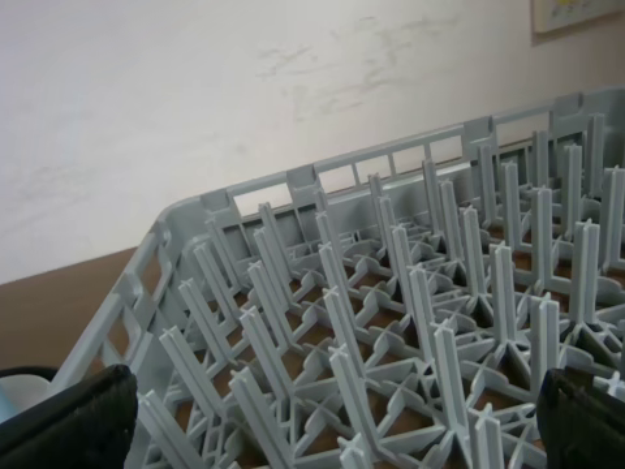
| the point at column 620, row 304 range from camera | 296 mm |
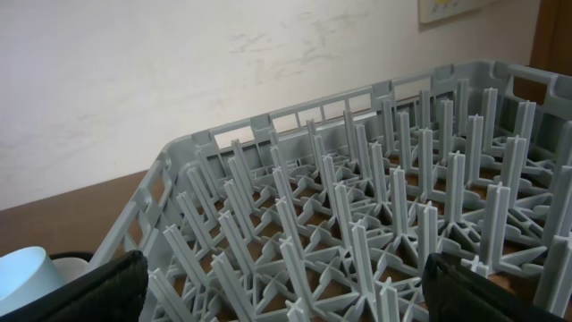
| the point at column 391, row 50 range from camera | 568 mm |
